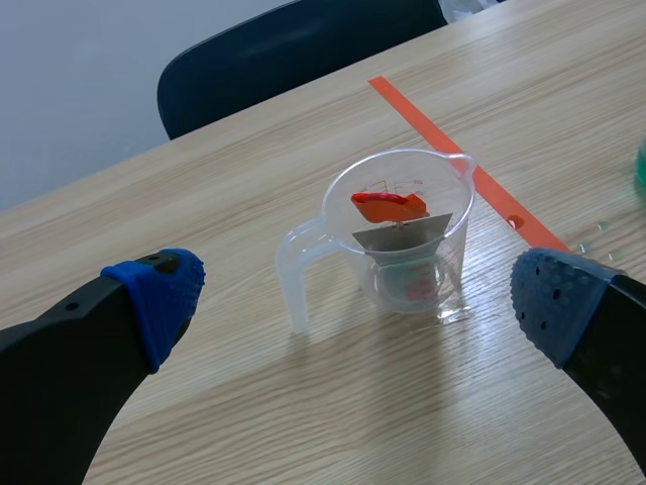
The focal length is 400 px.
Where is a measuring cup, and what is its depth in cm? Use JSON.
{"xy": [411, 280], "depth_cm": 24.1}
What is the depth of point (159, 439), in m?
0.275
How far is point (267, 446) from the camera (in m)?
0.252
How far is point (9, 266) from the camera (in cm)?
46.1
